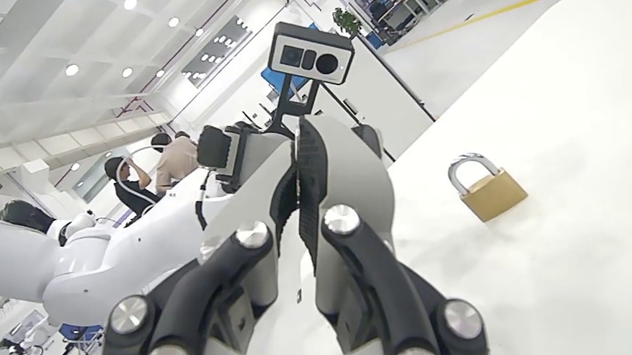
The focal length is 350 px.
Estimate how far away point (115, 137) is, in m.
6.07
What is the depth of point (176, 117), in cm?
627.0
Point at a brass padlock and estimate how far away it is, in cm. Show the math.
Location: (495, 194)
Endpoints: (465, 203), (500, 168)
Span in the image = sqrt((500 - 465)**2 + (203 - 168)**2) = 49 px
Physical span ~ 4.2 cm
Distance from the camera = focal length * physical span / span in the image = 350 * 4.2 / 49 = 30.0 cm
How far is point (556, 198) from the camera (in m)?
0.26
